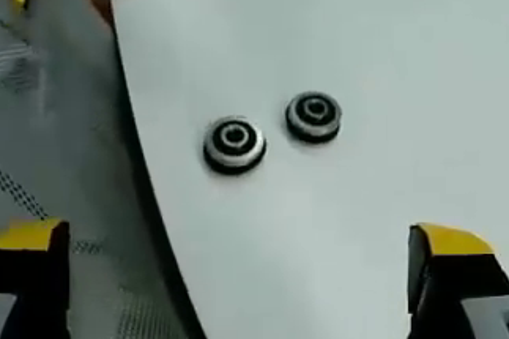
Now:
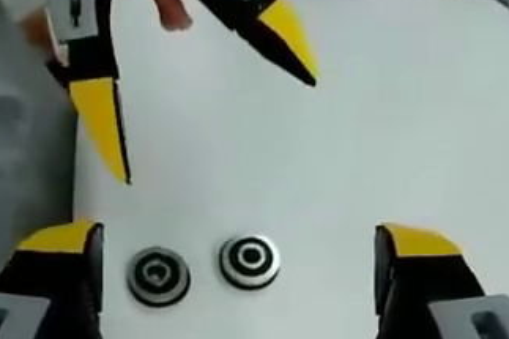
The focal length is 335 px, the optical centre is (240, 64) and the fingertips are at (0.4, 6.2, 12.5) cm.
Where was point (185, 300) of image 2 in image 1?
[261, 162]
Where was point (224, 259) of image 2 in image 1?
[291, 115]
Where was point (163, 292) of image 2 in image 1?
[242, 154]
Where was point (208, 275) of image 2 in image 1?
[278, 134]
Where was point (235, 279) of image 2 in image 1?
[304, 132]
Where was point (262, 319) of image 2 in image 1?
[331, 175]
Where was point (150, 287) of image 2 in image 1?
[230, 151]
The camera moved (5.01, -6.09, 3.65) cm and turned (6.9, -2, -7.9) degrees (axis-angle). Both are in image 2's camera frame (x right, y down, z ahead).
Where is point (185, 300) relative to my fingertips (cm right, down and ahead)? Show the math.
In image 1: (261, 162)
Lens distortion: too large to triangulate
Depth ≈ 18.8 cm
Right of the camera ≈ -3.8 cm
Down from the camera ≈ 16.3 cm
Offset = (right, down, depth) − fingertips = (-3.8, 16.3, 18.8) − (0.4, 6.2, 12.5) = (-4.2, 10.1, 6.3) cm
Between the fingers? no
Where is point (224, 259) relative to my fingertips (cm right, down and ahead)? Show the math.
In image 1: (291, 115)
Lens distortion: too large to triangulate
Depth ≈ 20.2 cm
Right of the camera ≈ -1.1 cm
Down from the camera ≈ 13.4 cm
Offset = (right, down, depth) − fingertips = (-1.1, 13.4, 20.2) − (0.4, 6.2, 12.5) = (-1.5, 7.2, 7.7) cm
Between the fingers? no
